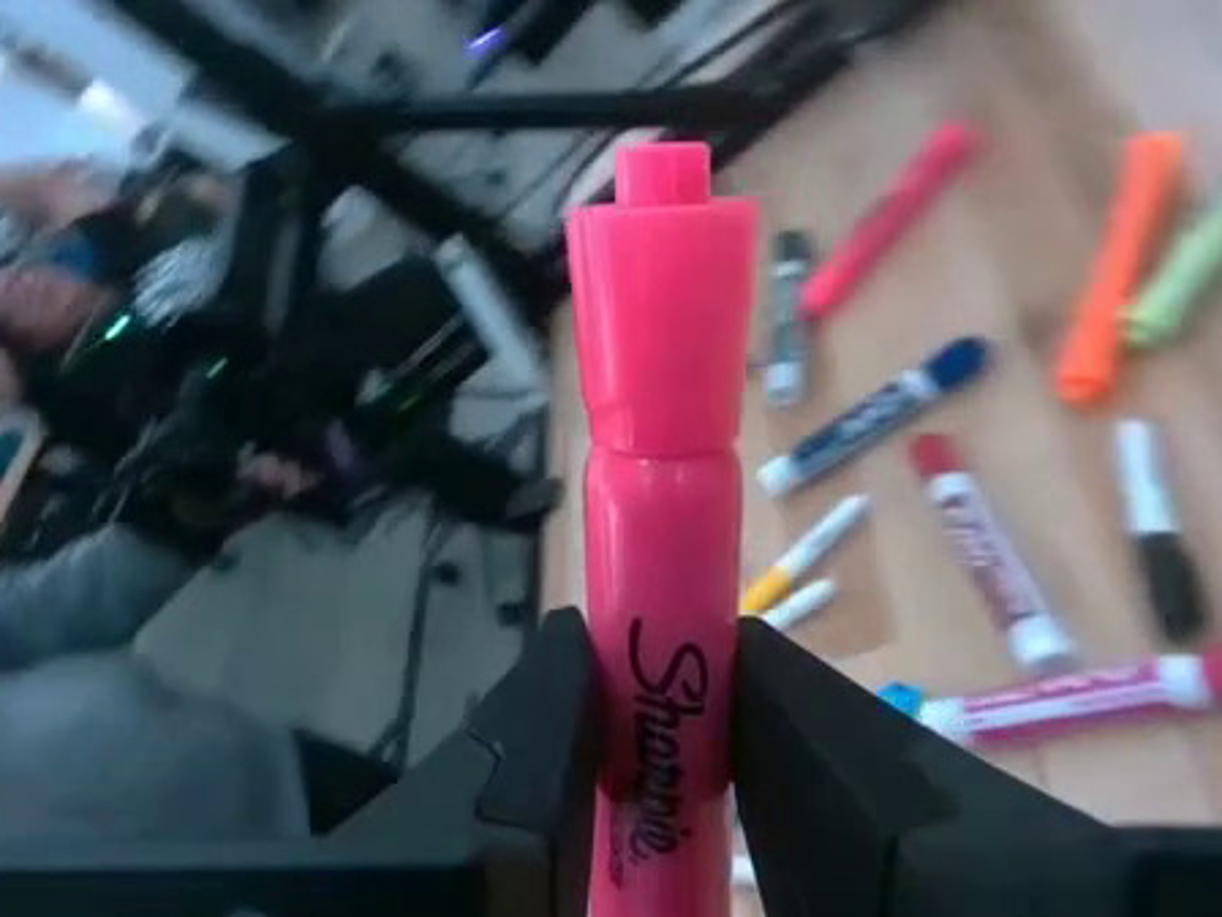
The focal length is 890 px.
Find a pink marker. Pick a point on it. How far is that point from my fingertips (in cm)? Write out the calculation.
Where the fingertips would meet: pixel (659, 645), depth ≈ 10.9 cm
Pink marker: pixel (956, 140), depth ≈ 46.2 cm
Forward = object depth − fingertip depth = 46.2 − 10.9 = 35.3 cm
Right of the fingertips ≈ 19.1 cm
Down from the fingertips ≈ -20.5 cm
Straight-line distance = √(forward² + right² + down²) = √(35.3² + 19.1² + (-20.5)²) = 45.1 cm
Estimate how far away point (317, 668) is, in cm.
269.9
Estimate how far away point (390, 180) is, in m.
0.653
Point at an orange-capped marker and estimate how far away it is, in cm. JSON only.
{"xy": [1149, 178], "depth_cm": 35.9}
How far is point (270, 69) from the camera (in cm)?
58.9
